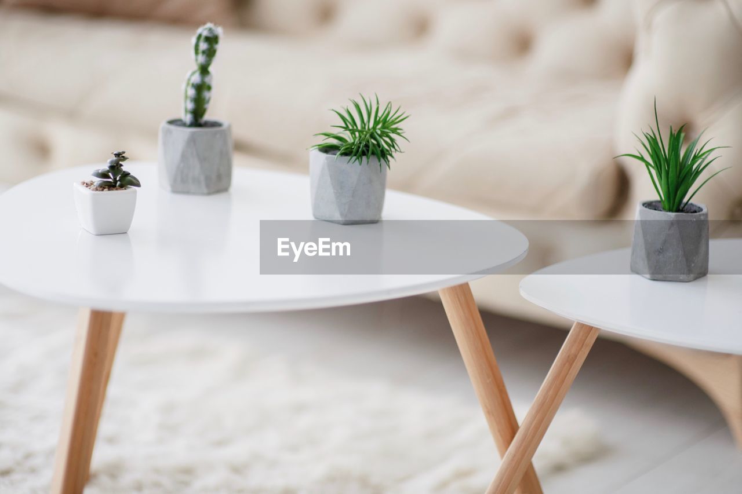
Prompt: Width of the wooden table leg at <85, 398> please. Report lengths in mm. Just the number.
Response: 37

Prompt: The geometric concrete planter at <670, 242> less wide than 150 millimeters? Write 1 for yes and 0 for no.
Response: 1

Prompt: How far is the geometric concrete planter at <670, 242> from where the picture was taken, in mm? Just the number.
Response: 1342

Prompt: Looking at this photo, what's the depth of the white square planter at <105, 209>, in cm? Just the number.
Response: 134.9

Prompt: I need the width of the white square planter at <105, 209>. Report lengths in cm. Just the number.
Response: 6.1

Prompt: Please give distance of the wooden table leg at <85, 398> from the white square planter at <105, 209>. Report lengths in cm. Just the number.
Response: 20.9

